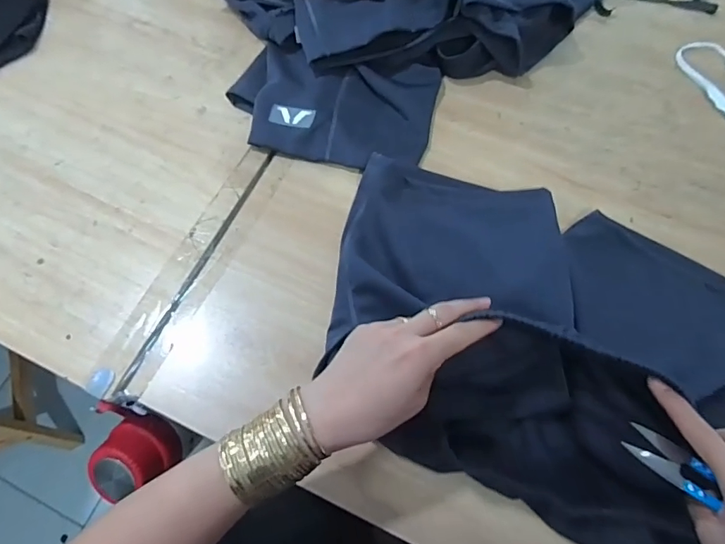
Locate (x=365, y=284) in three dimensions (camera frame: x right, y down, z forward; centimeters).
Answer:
(0.2, 1.2, 48.5)

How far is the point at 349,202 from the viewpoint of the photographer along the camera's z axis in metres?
0.543

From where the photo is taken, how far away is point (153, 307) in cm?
49.0

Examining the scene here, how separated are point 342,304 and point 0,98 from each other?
54.8cm

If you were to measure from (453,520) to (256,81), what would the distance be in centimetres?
54.8

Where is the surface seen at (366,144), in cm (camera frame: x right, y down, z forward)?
(0.4, -15.8, 56.3)

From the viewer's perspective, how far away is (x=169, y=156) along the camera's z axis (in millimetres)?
563

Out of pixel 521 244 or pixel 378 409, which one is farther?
pixel 521 244

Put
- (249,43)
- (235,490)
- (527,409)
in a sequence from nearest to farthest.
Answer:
(235,490) < (527,409) < (249,43)

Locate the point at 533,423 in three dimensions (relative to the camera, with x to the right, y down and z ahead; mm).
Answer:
(158, 140, 448)

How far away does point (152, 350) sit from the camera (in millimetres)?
471

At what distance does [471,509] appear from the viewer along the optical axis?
16.87 inches

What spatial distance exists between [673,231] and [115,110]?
704 mm

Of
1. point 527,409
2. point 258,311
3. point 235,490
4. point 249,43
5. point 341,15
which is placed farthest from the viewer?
point 249,43

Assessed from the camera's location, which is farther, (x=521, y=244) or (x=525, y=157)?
(x=525, y=157)

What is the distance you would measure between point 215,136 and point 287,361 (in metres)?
0.306

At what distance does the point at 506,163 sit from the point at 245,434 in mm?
437

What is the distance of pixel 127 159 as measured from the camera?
1.832ft

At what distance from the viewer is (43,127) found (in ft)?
1.877

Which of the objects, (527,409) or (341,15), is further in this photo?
(341,15)

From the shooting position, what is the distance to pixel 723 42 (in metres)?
0.679

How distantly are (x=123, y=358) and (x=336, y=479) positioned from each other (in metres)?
0.245

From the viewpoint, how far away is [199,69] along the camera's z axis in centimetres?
61.8
